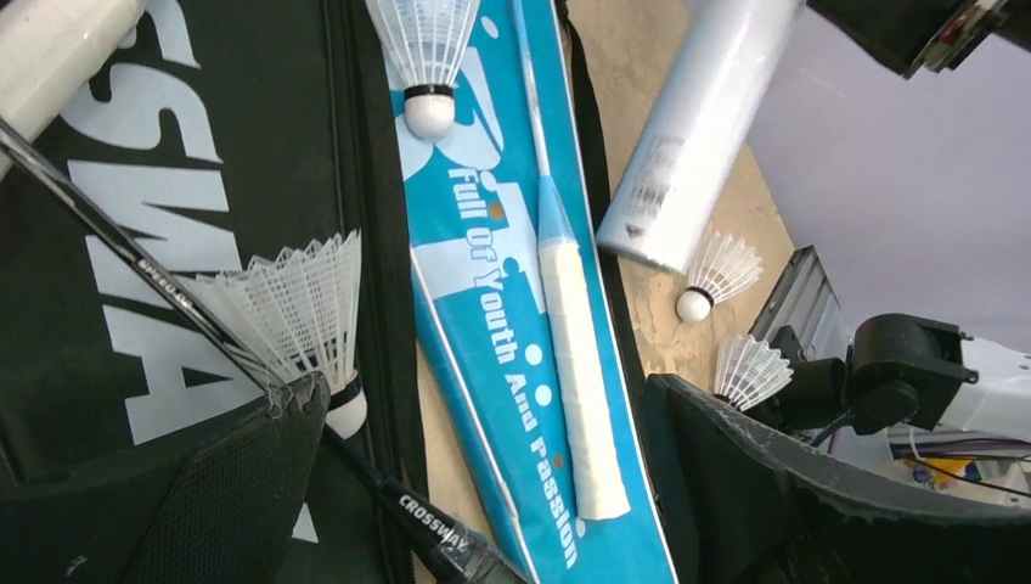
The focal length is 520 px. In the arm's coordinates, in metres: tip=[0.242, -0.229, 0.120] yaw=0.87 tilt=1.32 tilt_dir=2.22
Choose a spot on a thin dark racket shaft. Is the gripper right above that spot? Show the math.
Thin dark racket shaft: at (77, 206)
Where the gripper would land: (366, 423)
Offset right in the picture ~ -0.105 m
Offset up in the picture ~ 0.050 m
Picture right, in the arm's axes = (cos(yaw), sin(yaw)) = (cos(0.87), sin(0.87)) = (0.645, 0.764)
Picture up, in the arm's axes = (-sin(yaw), cos(yaw)) = (-0.764, 0.645)
Move = offset right * picture right + offset up * picture up = -0.105 * (0.645, 0.764) + 0.050 * (-0.764, 0.645) = (-0.106, -0.048) m
Target = tip + move = (0.242, -0.229) + (-0.106, -0.048) = (0.136, -0.277) m
Length of the move = sqrt((-0.106)**2 + (-0.048)**2) = 0.116 m
Lined up (within 0.02 m)? 0.116 >= 0.02, so no
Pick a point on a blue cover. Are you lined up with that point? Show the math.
Blue cover: at (471, 173)
Where the gripper would land: (366, 423)
Offset right in the picture ~ 0.050 m
Offset up in the picture ~ 0.149 m
Picture right, in the arm's axes = (cos(yaw), sin(yaw)) = (cos(0.87), sin(0.87)) = (0.645, 0.764)
Picture up, in the arm's axes = (-sin(yaw), cos(yaw)) = (-0.764, 0.645)
Move = offset right * picture right + offset up * picture up = 0.050 * (0.645, 0.764) + 0.149 * (-0.764, 0.645) = (-0.082, 0.134) m
Target = tip + move = (0.242, -0.229) + (-0.082, 0.134) = (0.160, -0.095) m
Length of the move = sqrt((-0.082)**2 + 0.134**2) = 0.157 m
Lined up (within 0.02 m)? 0.157 >= 0.02, so no
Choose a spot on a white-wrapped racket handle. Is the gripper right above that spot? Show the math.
White-wrapped racket handle: at (603, 504)
Where the gripper would land: (366, 423)
Offset right in the picture ~ 0.144 m
Offset up in the picture ~ -0.026 m
Picture right, in the arm's axes = (cos(yaw), sin(yaw)) = (cos(0.87), sin(0.87)) = (0.645, 0.764)
Picture up, in the arm's axes = (-sin(yaw), cos(yaw)) = (-0.764, 0.645)
Move = offset right * picture right + offset up * picture up = 0.144 * (0.645, 0.764) + (-0.026) * (-0.764, 0.645) = (0.113, 0.093) m
Target = tip + move = (0.242, -0.229) + (0.113, 0.093) = (0.355, -0.136) m
Length of the move = sqrt(0.113**2 + 0.093**2) = 0.146 m
Lined up (within 0.02 m)? 0.146 >= 0.02, so no
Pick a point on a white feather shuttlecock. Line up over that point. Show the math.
White feather shuttlecock: at (725, 270)
Where the gripper would land: (366, 423)
Offset right in the picture ~ 0.293 m
Offset up in the picture ~ 0.157 m
Picture right, in the arm's axes = (cos(yaw), sin(yaw)) = (cos(0.87), sin(0.87)) = (0.645, 0.764)
Picture up, in the arm's axes = (-sin(yaw), cos(yaw)) = (-0.764, 0.645)
Move = offset right * picture right + offset up * picture up = 0.293 * (0.645, 0.764) + 0.157 * (-0.764, 0.645) = (0.069, 0.325) m
Target = tip + move = (0.242, -0.229) + (0.069, 0.325) = (0.311, 0.096) m
Length of the move = sqrt(0.069**2 + 0.325**2) = 0.332 m
Already lined up (within 0.02 m)? 0.332 >= 0.02, so no
